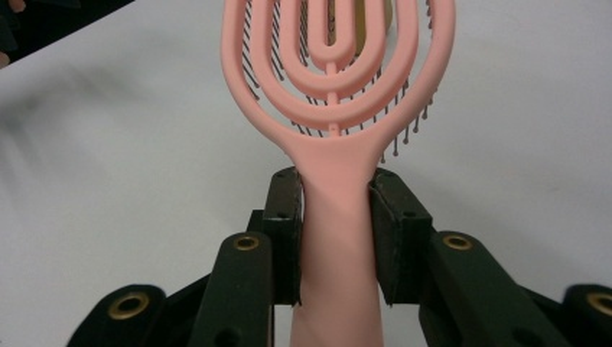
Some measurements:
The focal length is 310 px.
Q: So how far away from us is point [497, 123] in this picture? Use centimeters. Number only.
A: 20.8
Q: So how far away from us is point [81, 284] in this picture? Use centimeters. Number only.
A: 19.7
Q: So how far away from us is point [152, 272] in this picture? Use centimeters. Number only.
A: 19.2
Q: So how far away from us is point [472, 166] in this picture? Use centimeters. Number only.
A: 19.1
